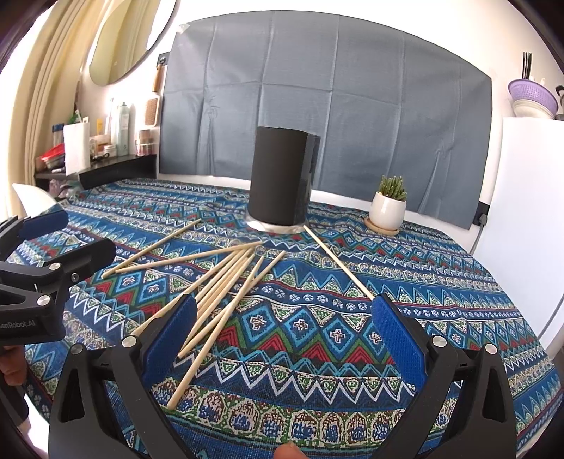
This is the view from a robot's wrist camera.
the point at (456, 211) camera distance = 564 mm
front-most of the point at (246, 405), the point at (187, 194) = the point at (246, 405)
depth reading for the point at (124, 310) = 150 mm
far object the point at (201, 162) vs the point at (345, 265) = the point at (201, 162)
the point at (218, 222) depth estimate = 355 mm
real distance the point at (345, 265) to the point at (246, 405) = 222 mm
